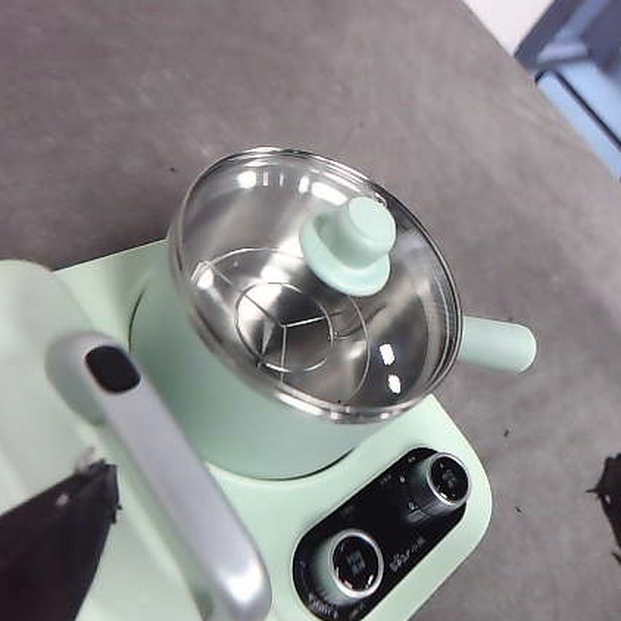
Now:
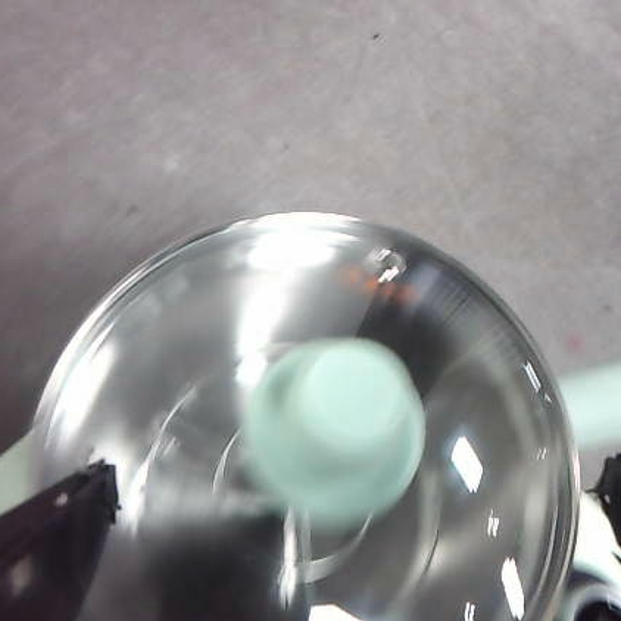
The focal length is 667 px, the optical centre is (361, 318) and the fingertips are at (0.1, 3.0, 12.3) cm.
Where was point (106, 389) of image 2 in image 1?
[209, 211]
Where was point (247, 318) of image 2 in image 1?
[285, 218]
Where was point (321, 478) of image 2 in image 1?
[340, 265]
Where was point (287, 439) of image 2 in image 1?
[325, 241]
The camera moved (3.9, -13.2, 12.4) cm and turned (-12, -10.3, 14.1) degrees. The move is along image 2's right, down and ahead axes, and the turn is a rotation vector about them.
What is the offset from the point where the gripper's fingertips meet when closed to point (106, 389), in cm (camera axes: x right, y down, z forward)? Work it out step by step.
In image 1: (209, 211)
Lens distortion: small
With the camera's turn undone = (209, 211) rotated by (12, 10.3, -14.1) degrees = (287, 94)
Disparity in y = 94 − 389 = -295 px
Pixels from centre = 94 − 318 = -224 px
Depth = (focal length × move down − pixels from centre × move ahead) ÷ disparity = (667 × (-13.2) − (-224) × 12.4) ÷ (-295) = (-8804.4 − (-2777.6)) ÷ (-295) = -6026.8 ÷ (-295) = 20.4 cm
Right of the camera = (x − centre x) × depth ÷ focal length = (106 − 361) × 20.4 ÷ 667 = -7.8 cm
Down from the camera = (y − centre y) × depth ÷ focal length = (389 − 318) × 20.4 ÷ 667 = 2.2 cm
From the fingertips = (right, down, depth) − fingertips = (-7.8, 2.2, 20.4) − (0.1, 3.0, 12.3) = (-7.9, -0.8, 8.1) cm
Between the fingers? no
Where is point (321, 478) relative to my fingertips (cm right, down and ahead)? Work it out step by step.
In image 1: (340, 265)
Lens distortion: small
With the camera's turn undone = (340, 265) rotated by (12, 10.3, -14.1) degrees = (431, 112)
Disparity in y = 112 − 478 = -366 px
Pixels from centre = 112 − 318 = -206 px
Depth = (focal length × move down − pixels from centre × move ahead) ÷ disparity = (667 × (-13.2) − (-206) × 12.4) ÷ (-366) = (-8804.4 − (-2554.4)) ÷ (-366) = -6250 ÷ (-366) = 17.1 cm
Right of the camera = (x − centre x) × depth ÷ focal length = (321 − 361) × 17.1 ÷ 667 = -1.0 cm
Down from the camera = (y − centre y) × depth ÷ focal length = (478 − 318) × 17.1 ÷ 667 = 4.1 cm
From the fingertips = (right, down, depth) − fingertips = (-1.0, 4.1, 17.1) − (0.1, 3.0, 12.3) = (-1.1, 1.1, 4.8) cm
Between the fingers? no
